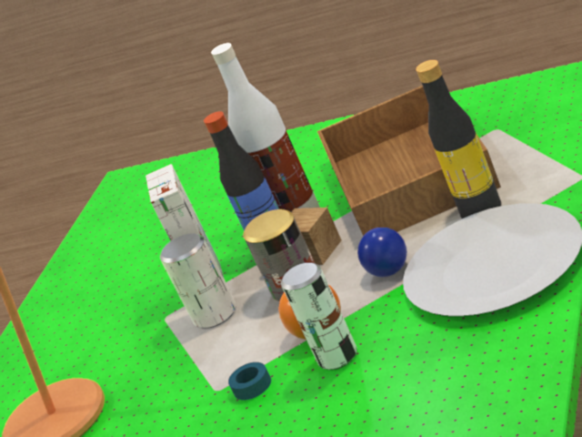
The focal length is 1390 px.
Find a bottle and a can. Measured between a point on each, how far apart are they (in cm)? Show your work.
Bottle: at (264, 136), depth ≈ 199.1 cm
Can: at (198, 280), depth ≈ 189.4 cm
Gap across the image ≈ 22.1 cm
Depth gap = 199.1 - 189.4 = 9.7 cm
Total distance = sqrt(gap across the image^2 + depth gap^2) = sqrt(22.1^2 + 9.7^2) = 24.1 cm
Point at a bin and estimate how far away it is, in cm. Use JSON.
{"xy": [390, 161], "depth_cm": 214.2}
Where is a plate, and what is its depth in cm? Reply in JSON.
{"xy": [492, 259], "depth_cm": 180.2}
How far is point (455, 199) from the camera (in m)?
1.906
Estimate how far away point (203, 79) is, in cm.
461.1
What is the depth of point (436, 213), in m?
1.957
